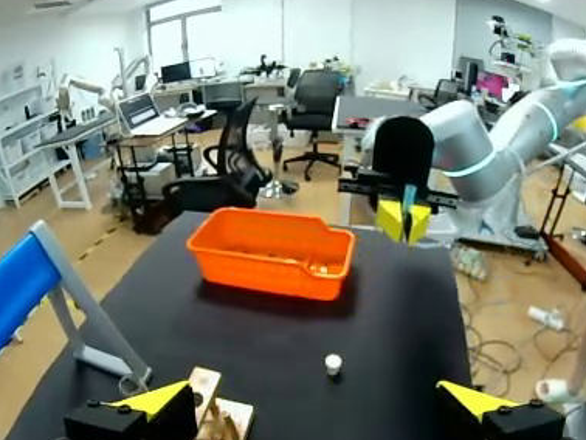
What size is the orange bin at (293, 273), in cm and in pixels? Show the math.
Physical size ≈ 32.3 cm
Opposite edges: (188, 240), (351, 262)
Size in the image = sqrt((351 - 188)^2 + (262 - 240)^2) = 164 px
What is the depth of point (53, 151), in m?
3.440
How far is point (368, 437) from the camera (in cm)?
38.4
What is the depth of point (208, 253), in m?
0.563
